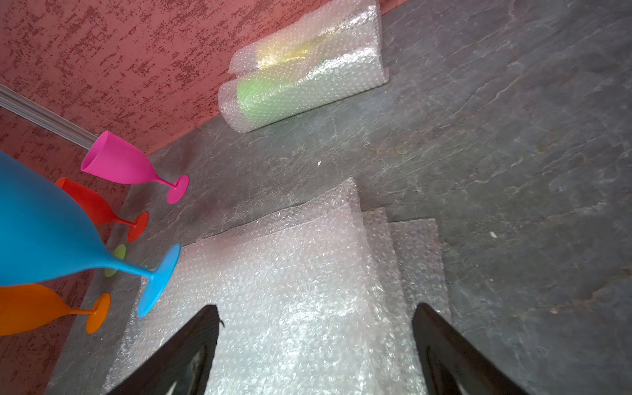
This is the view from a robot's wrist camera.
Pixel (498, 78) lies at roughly 27.6 cm from the camera.
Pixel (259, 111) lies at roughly 41.2 cm from the camera.
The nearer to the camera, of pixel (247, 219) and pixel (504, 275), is pixel (504, 275).
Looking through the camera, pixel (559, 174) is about 20.9 cm away.
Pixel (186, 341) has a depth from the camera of 7.4 cm.
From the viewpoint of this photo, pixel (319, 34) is 37.7 cm away.
